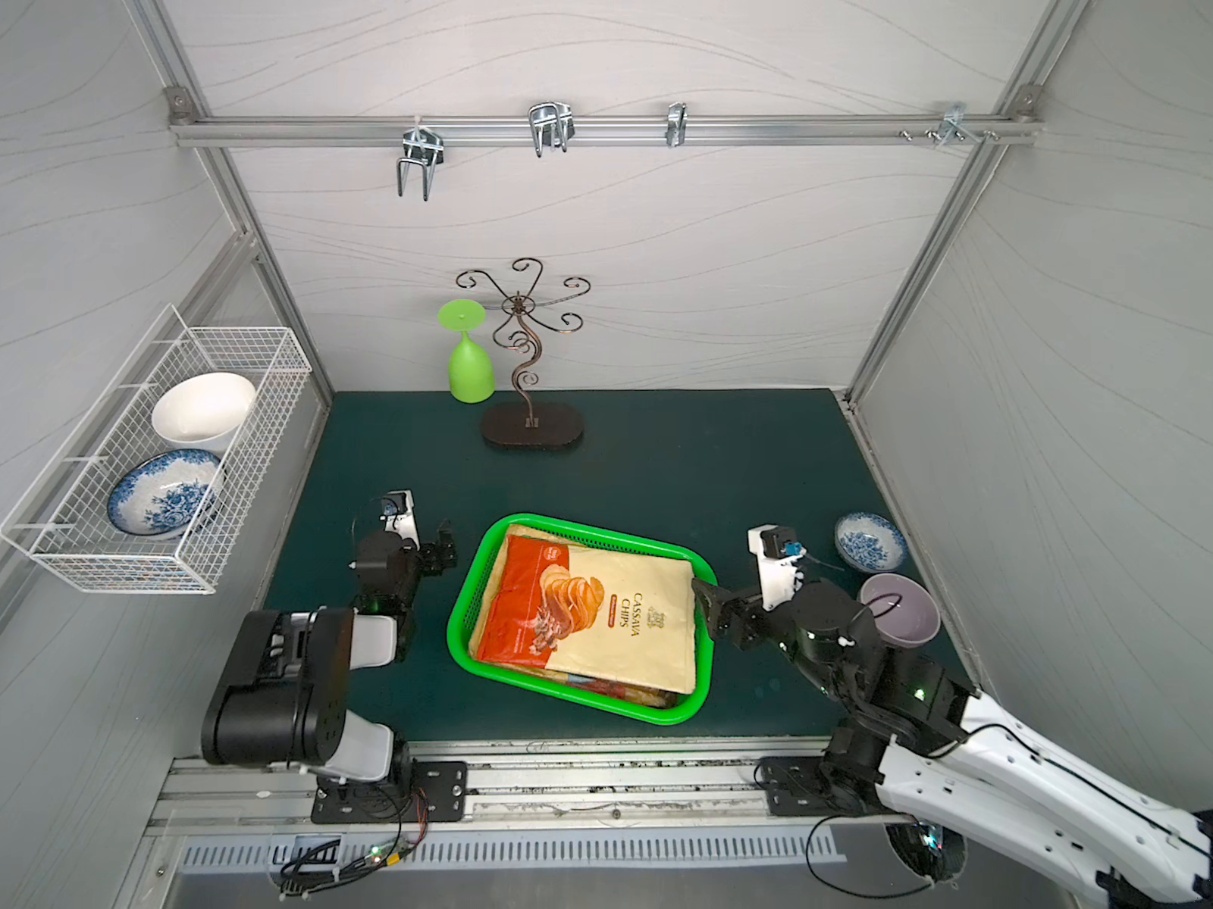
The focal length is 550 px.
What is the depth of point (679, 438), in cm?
118.6
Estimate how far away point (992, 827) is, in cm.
55.7
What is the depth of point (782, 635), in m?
0.618
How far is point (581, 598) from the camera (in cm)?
80.7
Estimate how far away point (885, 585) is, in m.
0.885
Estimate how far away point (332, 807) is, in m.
0.736
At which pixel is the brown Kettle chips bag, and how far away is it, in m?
(632, 694), 0.788 m
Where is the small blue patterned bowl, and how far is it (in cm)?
(872, 542), 99.3 cm
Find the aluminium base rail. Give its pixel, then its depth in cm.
(619, 802), 74.3 cm
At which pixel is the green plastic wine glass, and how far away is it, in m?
(475, 385), 0.988 m
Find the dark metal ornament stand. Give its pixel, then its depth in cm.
(508, 426), 117.1 cm
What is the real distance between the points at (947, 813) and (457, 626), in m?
0.619
